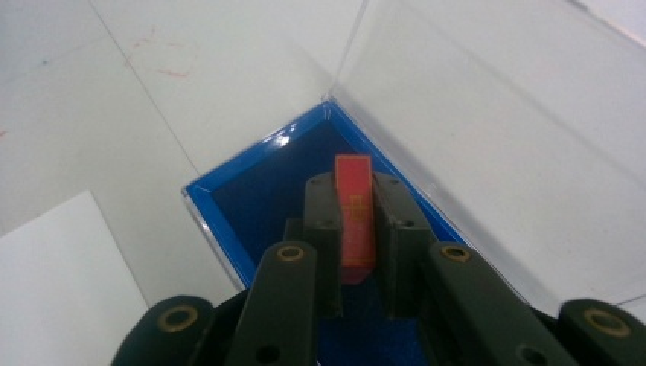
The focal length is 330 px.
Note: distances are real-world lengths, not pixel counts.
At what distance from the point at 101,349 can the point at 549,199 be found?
212 mm

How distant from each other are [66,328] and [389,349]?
0.443 ft

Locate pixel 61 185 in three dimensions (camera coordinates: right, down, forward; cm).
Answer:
(-13.5, 0.1, 17.0)

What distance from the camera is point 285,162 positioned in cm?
15.4

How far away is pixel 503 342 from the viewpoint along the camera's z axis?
48mm

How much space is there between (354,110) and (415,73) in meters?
0.045

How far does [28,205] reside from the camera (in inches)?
6.52

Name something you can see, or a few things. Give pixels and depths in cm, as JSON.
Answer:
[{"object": "red chip", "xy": [354, 218], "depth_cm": 9.3}]

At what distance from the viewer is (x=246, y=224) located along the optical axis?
0.142 meters

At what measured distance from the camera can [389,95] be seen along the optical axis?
7.40 inches

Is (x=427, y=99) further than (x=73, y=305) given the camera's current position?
Yes

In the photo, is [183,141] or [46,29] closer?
[183,141]

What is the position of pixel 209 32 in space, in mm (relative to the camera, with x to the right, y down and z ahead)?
(-73, -96, 212)

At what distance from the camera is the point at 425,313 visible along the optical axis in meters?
0.073

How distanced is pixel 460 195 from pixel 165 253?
143 mm

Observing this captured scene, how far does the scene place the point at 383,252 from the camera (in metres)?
0.082

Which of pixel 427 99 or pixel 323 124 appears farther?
pixel 427 99

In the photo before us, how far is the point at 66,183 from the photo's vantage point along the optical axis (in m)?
0.170
